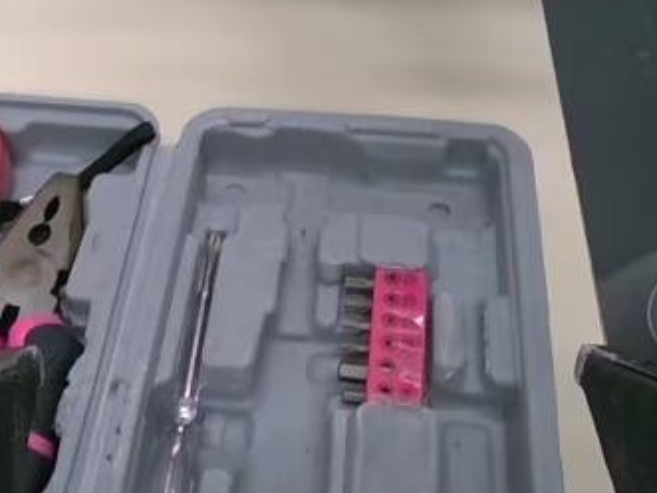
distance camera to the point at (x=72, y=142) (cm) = 27.7
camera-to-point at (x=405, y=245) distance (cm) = 24.3
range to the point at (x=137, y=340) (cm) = 21.9
